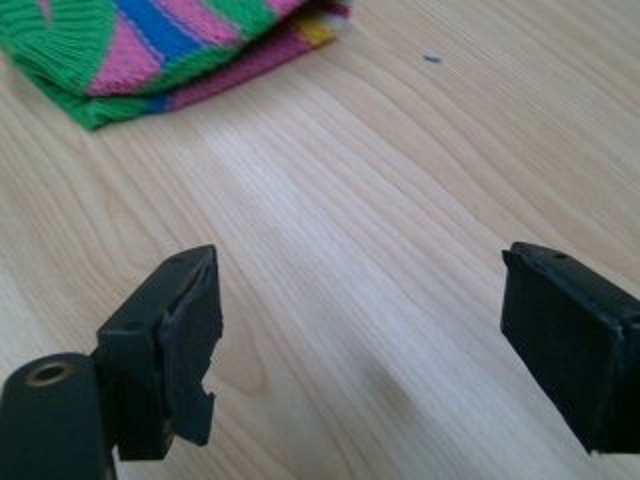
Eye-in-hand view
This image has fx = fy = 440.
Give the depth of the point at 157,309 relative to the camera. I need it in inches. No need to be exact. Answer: 3 inches
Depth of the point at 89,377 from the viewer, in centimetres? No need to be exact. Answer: 6 centimetres
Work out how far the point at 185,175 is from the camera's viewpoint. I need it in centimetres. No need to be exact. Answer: 16 centimetres
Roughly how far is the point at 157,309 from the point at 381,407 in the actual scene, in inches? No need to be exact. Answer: 3 inches
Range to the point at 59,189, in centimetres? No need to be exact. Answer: 15 centimetres
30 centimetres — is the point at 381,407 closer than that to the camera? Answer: yes
